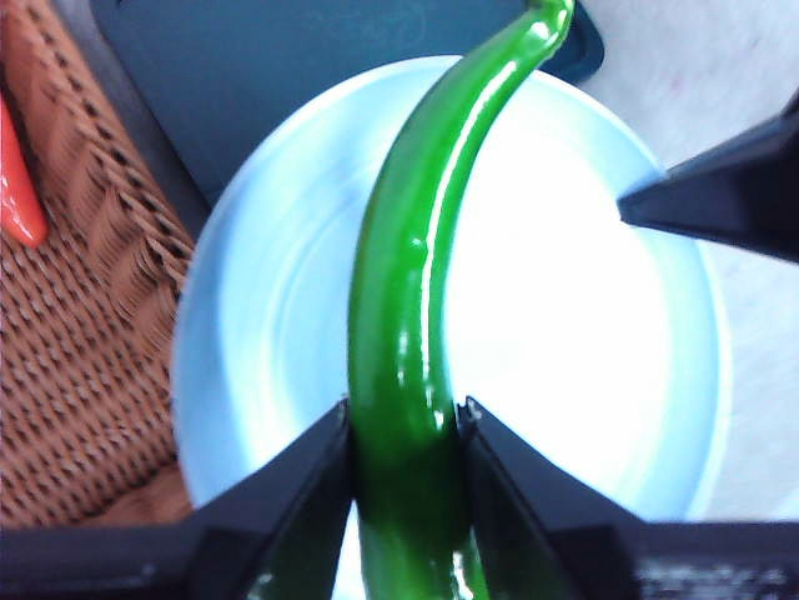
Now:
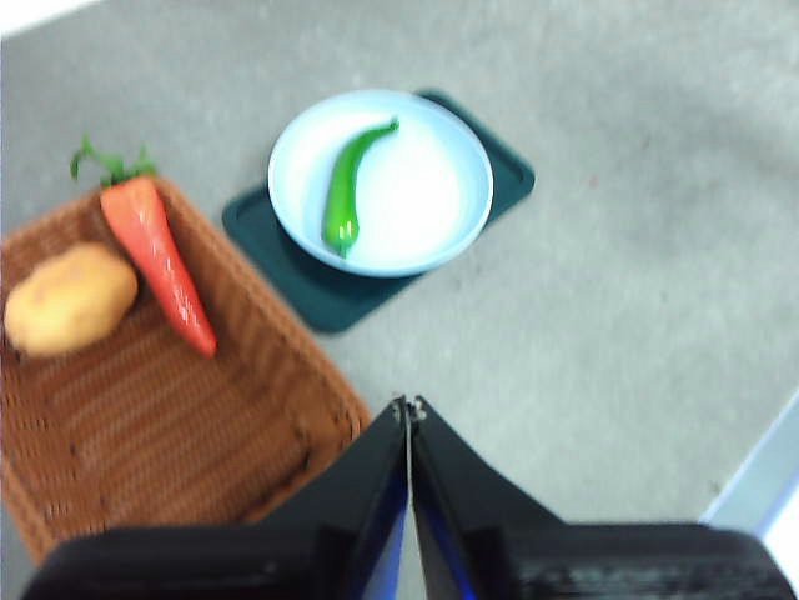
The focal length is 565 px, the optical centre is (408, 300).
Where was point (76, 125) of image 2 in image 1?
out of view
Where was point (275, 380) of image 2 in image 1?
[142, 317]
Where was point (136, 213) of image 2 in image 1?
out of view
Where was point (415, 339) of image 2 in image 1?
hidden
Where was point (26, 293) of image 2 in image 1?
out of view
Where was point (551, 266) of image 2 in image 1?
hidden
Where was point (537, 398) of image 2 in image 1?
hidden
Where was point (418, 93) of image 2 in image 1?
out of view
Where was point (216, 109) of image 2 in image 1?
out of view
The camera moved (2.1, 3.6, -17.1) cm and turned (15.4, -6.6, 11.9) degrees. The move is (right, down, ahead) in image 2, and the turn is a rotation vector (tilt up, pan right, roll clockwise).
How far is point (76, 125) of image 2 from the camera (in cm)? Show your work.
In image 1: out of view, so can't triangulate
Depth by eye ≈ 56.2 cm
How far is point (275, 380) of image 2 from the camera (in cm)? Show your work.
In image 1: (142, 317)
Lens distortion: small
With the camera's turn undone = (142, 317) rotated by (-15.4, 6.6, -11.9) degrees = (230, 518)
Shift in y = 518 - 380 = 138 px
Pixels from centre = 518 - 300 = 218 px
Depth = (focal length × move down - pixels from centre × move ahead) / shift = (565 × 3.6 - 218 × (-17.1)) / 138 = (2034 - (-3727.8)) / 138 = 5761.8 / 138 = 41.8 cm
